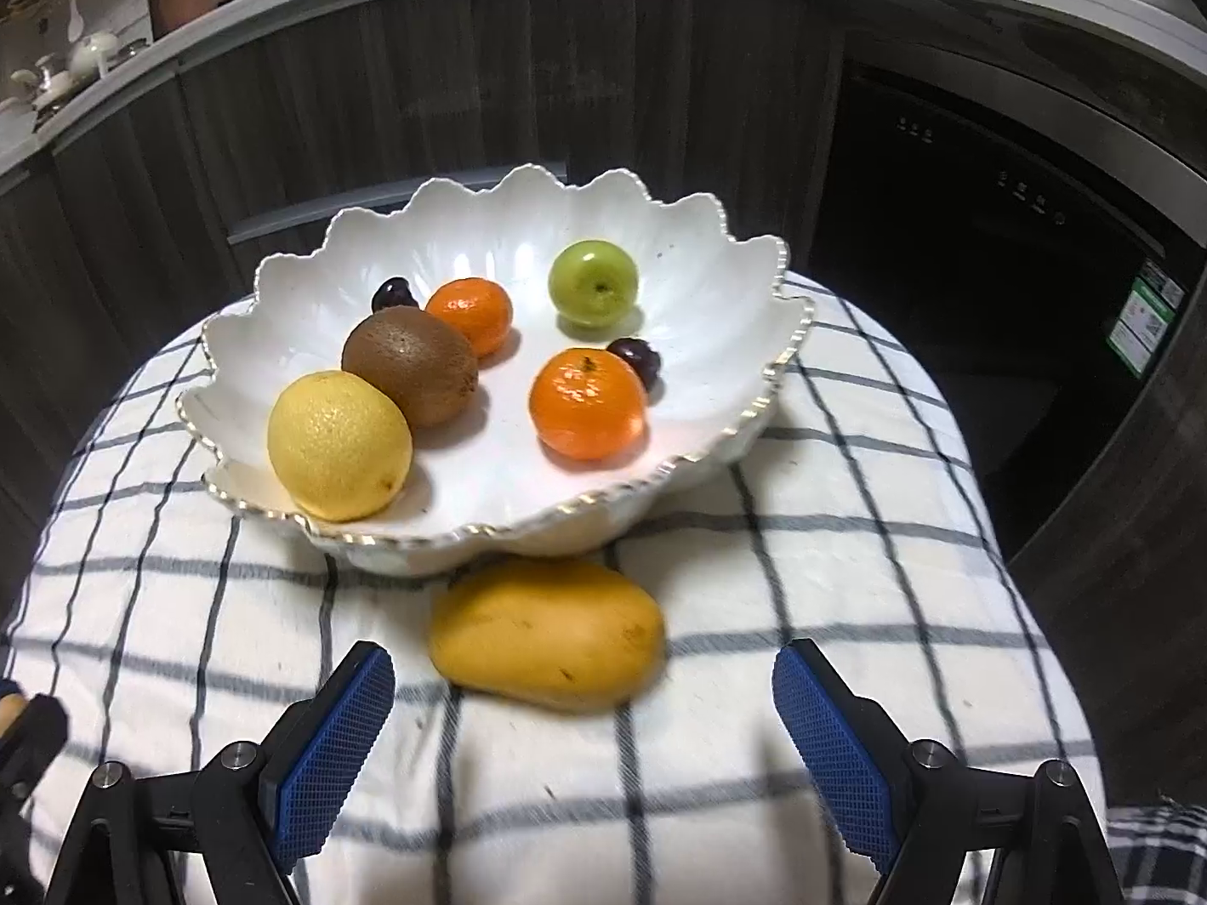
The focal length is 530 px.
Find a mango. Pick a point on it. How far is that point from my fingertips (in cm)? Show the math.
Where the fingertips would meet: pixel (586, 645), depth ~ 12.9 cm
Mango: pixel (566, 636), depth ~ 14.7 cm
Forward = object depth - fingertip depth = 14.7 - 12.9 = 1.8 cm
Right of the fingertips ~ -0.5 cm
Down from the fingertips ~ 0.2 cm
Distance = sqrt(forward**2 + right**2 + down**2) = sqrt(1.8**2 + (-0.5)**2 + 0.2**2) = 1.9 cm
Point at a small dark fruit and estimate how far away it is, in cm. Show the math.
Location: (633, 352)
Edge pixels: (619, 338), (658, 377)
Apparent span = sqrt((658 - 619)**2 + (377 - 338)**2) = 55 px
True span ~ 2.5 cm
Distance from the camera = focal length * true span / apparent span = 530 * 2.5 / 55 = 24.1 cm
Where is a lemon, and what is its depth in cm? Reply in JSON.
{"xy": [340, 448], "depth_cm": 16.7}
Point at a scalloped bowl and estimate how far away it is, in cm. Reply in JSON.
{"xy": [723, 321], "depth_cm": 24.4}
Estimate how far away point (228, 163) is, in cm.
56.3
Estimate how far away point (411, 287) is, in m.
0.300
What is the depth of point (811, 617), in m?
0.181
